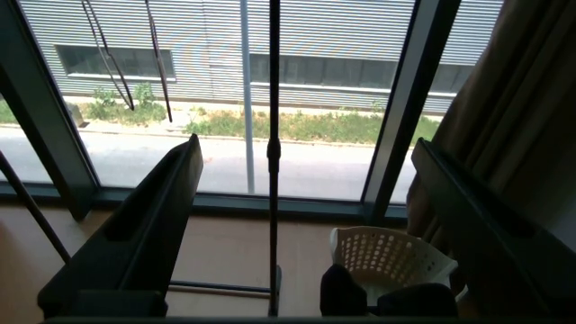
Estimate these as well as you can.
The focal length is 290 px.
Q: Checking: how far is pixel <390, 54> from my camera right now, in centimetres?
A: ~88 cm
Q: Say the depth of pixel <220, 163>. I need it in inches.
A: ~46 in
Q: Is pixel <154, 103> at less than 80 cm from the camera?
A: No
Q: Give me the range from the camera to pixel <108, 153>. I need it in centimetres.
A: ~114 cm
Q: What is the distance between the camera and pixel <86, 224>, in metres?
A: ~1.11 m
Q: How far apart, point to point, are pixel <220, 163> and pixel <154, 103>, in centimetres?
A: ~33 cm
